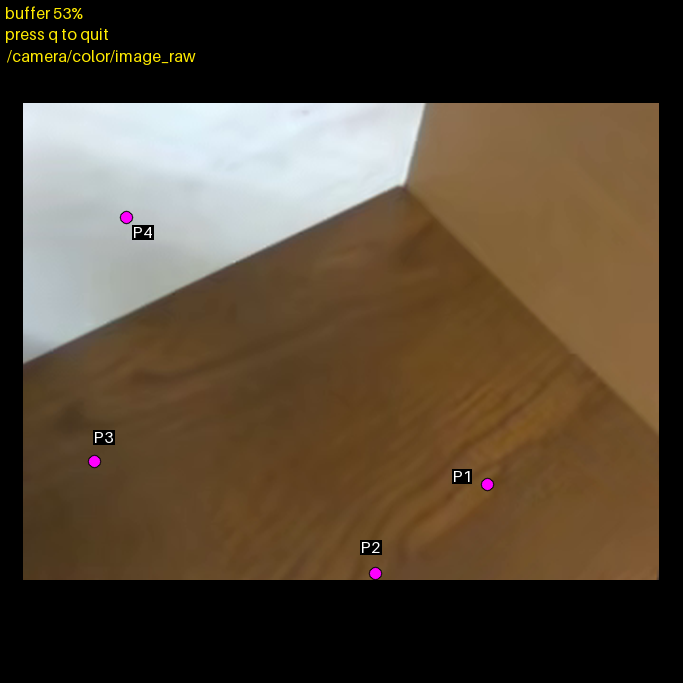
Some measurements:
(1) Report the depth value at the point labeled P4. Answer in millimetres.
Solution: 540
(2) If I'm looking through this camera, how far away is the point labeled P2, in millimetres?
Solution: 513
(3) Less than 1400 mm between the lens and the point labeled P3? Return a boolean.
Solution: true
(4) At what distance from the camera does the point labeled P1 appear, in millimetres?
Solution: 566
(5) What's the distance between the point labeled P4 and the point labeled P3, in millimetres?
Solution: 219
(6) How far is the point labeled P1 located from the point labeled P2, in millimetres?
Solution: 134
